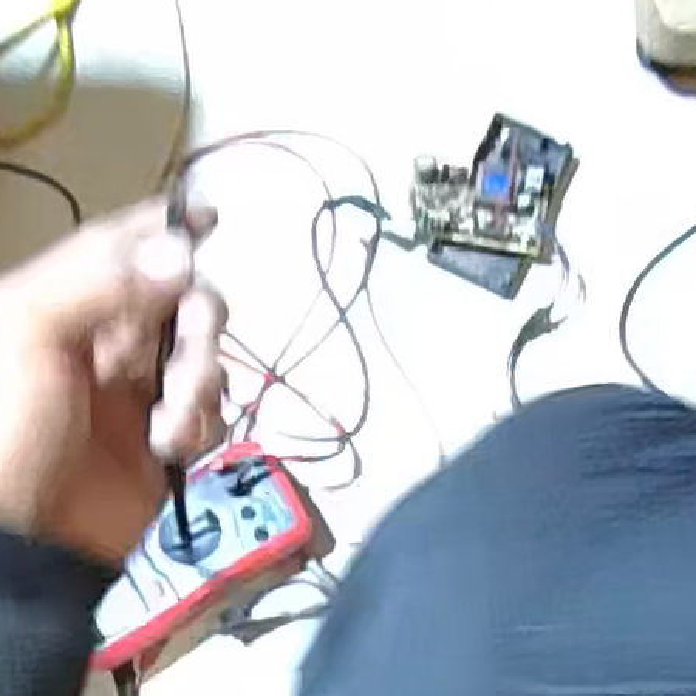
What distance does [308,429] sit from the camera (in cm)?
79.6

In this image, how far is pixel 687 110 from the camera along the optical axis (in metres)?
0.79

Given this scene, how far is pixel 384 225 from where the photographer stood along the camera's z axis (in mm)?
817

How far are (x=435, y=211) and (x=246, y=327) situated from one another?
6.68 inches

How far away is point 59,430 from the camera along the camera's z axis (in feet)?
0.96

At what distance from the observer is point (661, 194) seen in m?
0.79

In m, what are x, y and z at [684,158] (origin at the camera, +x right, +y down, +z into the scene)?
(0.261, -0.146, 0.790)

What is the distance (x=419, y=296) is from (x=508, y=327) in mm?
74

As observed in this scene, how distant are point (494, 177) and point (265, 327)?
0.684 feet

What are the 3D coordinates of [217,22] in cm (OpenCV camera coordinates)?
(-10.2, -25.7, 85.8)

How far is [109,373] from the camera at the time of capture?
346 millimetres

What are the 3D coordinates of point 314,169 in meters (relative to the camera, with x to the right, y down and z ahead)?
(-0.025, -0.141, 0.839)

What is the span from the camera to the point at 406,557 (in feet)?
0.76

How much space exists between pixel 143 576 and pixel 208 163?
332 millimetres

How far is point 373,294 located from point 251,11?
24.9cm

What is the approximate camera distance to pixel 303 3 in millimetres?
861

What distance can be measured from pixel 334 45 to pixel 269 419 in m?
0.31

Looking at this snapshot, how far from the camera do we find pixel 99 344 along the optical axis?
13.56 inches
